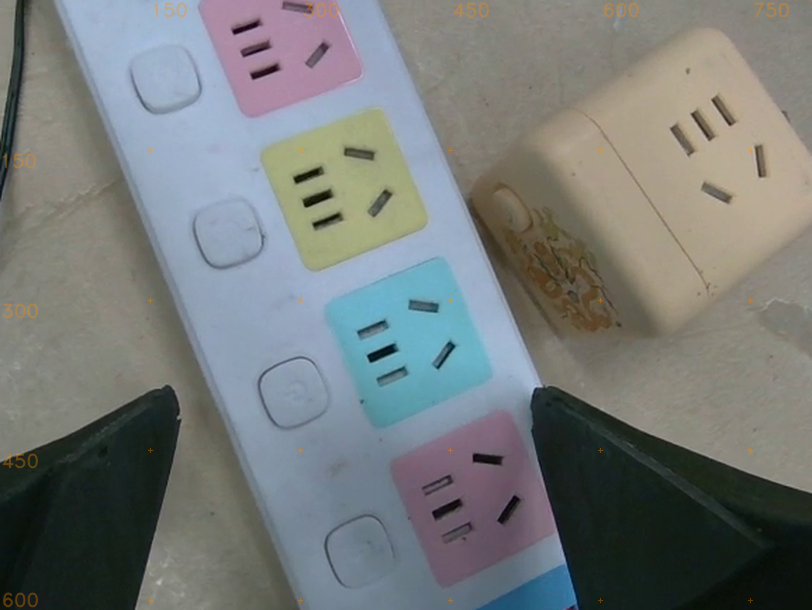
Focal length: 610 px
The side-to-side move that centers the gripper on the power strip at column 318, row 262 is 0.9 centimeters to the left.
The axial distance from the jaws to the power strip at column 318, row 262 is 2.5 centimeters.
